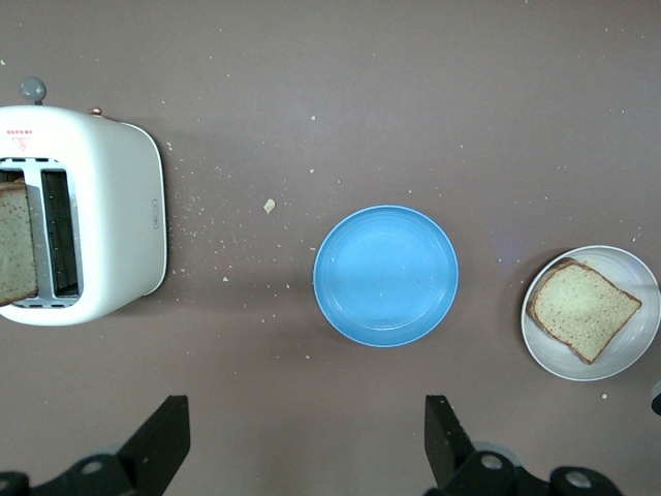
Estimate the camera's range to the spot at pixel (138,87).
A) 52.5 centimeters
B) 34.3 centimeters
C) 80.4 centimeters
A
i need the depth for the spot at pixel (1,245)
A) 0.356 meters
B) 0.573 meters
A
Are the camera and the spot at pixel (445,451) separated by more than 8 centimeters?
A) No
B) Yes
B
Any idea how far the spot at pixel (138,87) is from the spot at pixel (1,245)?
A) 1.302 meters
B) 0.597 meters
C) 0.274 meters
C
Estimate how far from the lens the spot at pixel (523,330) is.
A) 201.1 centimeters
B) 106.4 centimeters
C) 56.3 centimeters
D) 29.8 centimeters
C
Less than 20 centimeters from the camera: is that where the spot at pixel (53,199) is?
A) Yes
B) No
B
